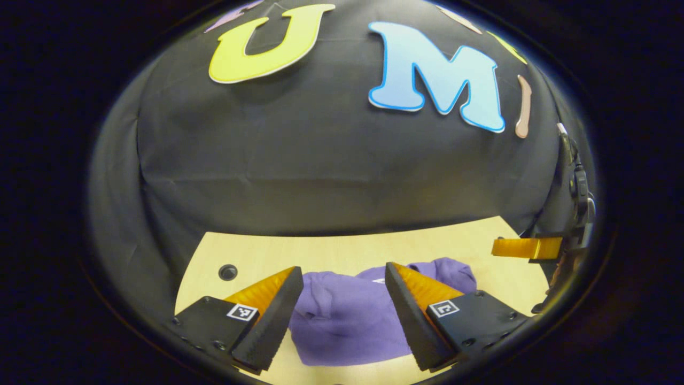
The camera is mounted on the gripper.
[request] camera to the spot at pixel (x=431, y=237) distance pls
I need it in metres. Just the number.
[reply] 0.407
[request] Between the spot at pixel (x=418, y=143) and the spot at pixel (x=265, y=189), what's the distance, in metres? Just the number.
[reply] 0.342
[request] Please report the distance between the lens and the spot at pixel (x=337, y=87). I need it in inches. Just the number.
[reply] 9.6
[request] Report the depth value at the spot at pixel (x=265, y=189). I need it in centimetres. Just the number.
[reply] 35.0
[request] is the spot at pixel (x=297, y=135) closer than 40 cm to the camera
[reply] Yes.
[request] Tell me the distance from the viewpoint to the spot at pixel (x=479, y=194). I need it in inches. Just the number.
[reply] 15.2
